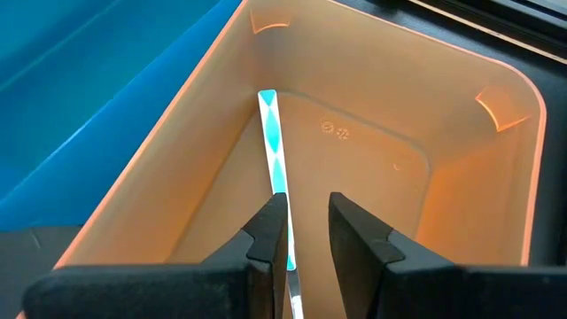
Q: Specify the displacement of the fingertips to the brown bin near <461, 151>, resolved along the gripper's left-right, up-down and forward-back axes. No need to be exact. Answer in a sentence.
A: Along the gripper's own axes, the brown bin near <461, 151> is offset from the fingertips by 8 cm right, 1 cm up and 4 cm forward.
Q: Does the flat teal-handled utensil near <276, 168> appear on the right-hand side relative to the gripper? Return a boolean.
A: False
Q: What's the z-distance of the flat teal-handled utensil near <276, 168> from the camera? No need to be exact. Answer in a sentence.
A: In camera coordinates, the flat teal-handled utensil near <276, 168> has a depth of 15 cm.
